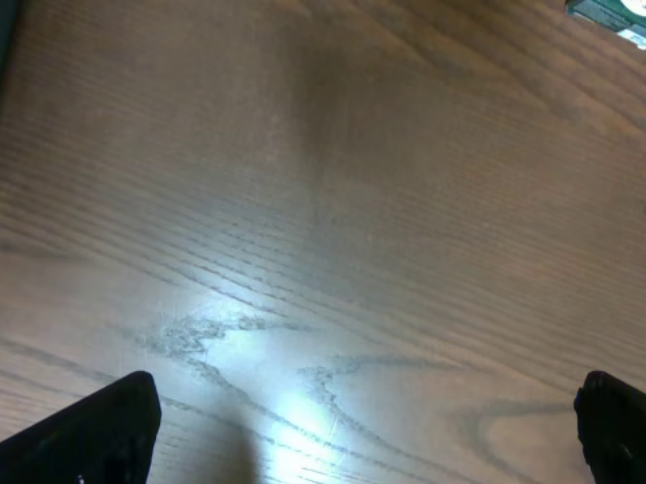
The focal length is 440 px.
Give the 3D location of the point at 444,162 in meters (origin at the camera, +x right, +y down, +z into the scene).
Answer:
(0.079, -0.052, 0.275)

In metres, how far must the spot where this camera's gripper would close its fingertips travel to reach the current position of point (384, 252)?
0.193

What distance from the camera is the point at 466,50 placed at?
266 mm

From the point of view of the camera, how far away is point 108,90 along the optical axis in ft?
0.867

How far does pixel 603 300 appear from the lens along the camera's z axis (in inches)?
11.51

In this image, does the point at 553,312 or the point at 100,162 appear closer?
the point at 100,162

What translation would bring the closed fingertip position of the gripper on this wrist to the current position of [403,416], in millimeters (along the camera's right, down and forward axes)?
(48, 88, 206)

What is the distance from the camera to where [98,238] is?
0.277m

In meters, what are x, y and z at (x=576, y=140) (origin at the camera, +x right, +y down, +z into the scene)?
(0.169, -0.068, 0.276)

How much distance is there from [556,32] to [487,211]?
0.122 meters

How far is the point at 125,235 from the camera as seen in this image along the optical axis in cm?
27.7

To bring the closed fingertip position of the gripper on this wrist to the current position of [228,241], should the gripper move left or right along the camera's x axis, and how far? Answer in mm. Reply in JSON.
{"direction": "left", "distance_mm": 66}

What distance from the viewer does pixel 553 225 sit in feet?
0.931

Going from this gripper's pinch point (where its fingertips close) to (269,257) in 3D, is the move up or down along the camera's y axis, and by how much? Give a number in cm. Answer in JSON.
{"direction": "up", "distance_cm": 2.4}

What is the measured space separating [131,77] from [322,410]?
240 mm

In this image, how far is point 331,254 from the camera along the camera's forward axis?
0.282 m

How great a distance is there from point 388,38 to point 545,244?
0.170 m

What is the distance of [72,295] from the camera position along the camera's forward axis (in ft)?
0.923

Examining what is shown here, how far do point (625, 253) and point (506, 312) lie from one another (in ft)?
0.312

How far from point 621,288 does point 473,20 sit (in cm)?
21.1

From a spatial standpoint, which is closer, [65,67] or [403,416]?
[65,67]

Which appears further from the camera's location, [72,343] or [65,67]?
[72,343]

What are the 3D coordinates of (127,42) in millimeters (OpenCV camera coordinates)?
(-111, -115, 260)

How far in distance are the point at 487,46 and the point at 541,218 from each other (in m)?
0.117

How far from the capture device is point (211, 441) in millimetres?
299
